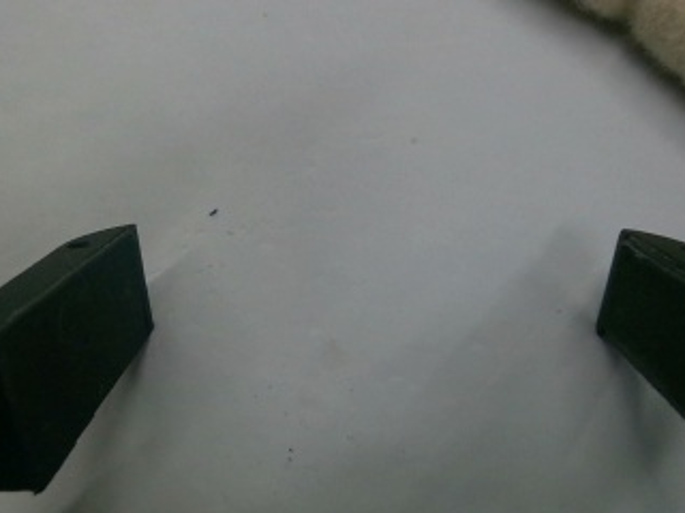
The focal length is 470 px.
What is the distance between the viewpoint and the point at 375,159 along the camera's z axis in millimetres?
113

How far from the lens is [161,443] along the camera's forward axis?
86mm

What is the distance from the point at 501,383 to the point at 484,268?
25mm

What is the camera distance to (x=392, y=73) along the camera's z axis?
12.4 cm

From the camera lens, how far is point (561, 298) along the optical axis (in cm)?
9.9

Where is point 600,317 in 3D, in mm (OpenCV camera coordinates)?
(53, 12, 94)

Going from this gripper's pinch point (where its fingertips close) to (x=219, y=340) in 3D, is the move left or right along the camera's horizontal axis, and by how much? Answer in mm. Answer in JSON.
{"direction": "left", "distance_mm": 35}

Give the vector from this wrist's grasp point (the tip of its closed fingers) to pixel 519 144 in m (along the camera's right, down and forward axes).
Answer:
(0.034, -0.030, 0.004)

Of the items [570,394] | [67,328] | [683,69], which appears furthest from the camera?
[683,69]

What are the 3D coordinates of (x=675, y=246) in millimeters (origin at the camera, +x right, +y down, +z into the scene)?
(55, -2, 76)

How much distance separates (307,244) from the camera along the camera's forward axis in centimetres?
10.3

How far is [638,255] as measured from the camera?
7.5cm

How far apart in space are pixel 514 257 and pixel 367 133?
4.6 centimetres

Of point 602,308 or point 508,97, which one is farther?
point 508,97

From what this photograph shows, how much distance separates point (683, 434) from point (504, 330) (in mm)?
38

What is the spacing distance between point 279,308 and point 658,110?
11.2 cm

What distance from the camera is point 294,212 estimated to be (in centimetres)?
10.6

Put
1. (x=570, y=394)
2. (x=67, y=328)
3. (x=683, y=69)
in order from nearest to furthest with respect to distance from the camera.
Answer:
(x=67, y=328) < (x=570, y=394) < (x=683, y=69)

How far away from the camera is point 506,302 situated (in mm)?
98

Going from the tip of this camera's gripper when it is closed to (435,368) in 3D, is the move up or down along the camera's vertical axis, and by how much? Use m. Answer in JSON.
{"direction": "down", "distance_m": 0.020}

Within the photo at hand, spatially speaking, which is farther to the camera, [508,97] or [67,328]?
[508,97]

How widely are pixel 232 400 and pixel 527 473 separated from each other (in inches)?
2.22

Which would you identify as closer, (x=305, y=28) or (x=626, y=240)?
(x=626, y=240)

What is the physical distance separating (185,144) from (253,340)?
53mm

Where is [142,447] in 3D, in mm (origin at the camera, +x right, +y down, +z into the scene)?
(-37, 35, 85)

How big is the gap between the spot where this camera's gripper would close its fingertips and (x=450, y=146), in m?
0.034

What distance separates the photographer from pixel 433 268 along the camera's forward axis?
0.101 m
